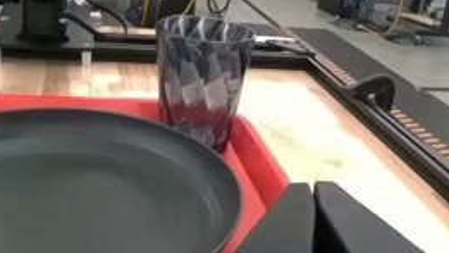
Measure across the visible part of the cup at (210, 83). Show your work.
Real span ≈ 7.6 cm
Edge pixels: (158, 69), (239, 91)
Span in the image = sqrt((239 - 158)^2 + (91 - 69)^2) = 84 px
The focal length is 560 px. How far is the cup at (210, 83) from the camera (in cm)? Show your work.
Depth = focal length * real span / span in the image = 560 * 7.6 / 84 = 50.7 cm
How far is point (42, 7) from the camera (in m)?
0.681
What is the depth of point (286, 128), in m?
0.604
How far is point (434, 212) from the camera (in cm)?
47.9
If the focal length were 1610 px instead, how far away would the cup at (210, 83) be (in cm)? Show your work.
Depth = focal length * real span / span in the image = 1610 * 7.6 / 84 = 145.7 cm
